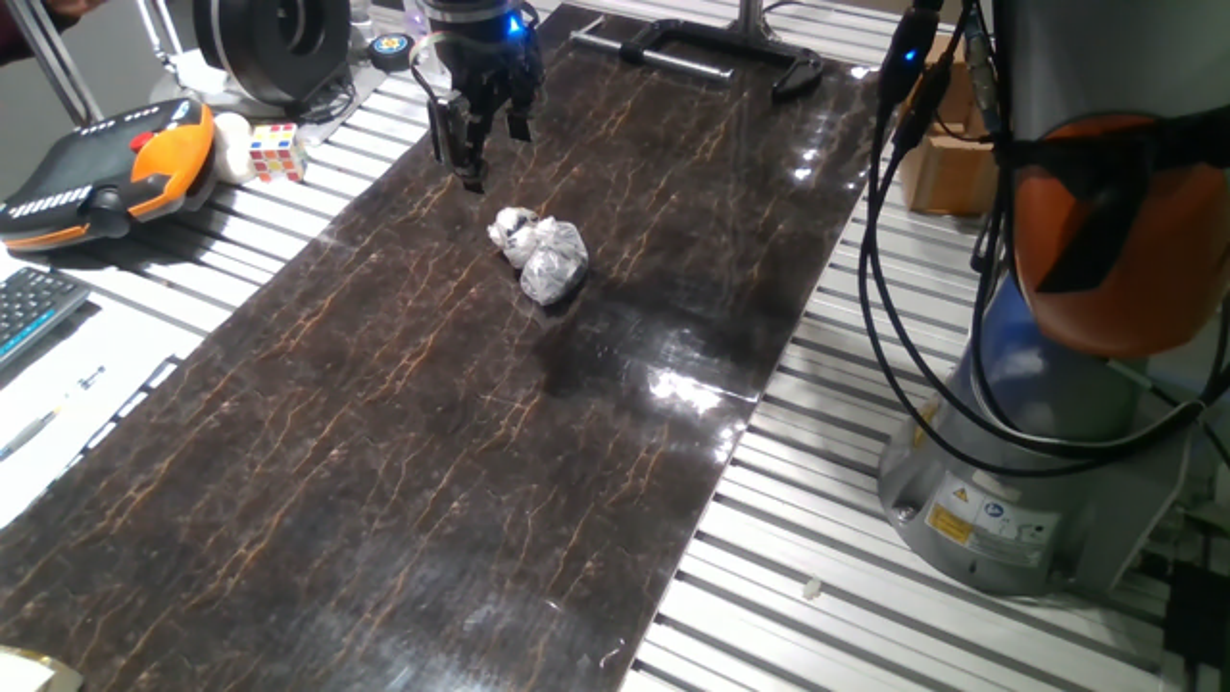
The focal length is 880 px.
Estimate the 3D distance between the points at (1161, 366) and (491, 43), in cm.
52.1
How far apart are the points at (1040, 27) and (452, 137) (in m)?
0.448
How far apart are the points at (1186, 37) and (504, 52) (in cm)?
47.6
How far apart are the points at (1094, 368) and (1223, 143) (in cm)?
13.5
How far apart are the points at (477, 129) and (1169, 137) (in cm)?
51.1
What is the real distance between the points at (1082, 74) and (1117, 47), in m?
0.019
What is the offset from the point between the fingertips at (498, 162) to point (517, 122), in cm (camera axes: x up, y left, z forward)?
4.1, -1.7, 1.3
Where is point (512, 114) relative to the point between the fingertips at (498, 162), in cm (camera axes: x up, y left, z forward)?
4.8, -1.1, 1.0
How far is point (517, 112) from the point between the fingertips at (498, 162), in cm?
5.2
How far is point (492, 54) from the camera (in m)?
0.713
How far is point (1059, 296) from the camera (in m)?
0.496
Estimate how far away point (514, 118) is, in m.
0.845
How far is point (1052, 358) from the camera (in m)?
0.522
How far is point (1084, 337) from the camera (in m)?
0.497
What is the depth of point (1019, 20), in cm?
47.2
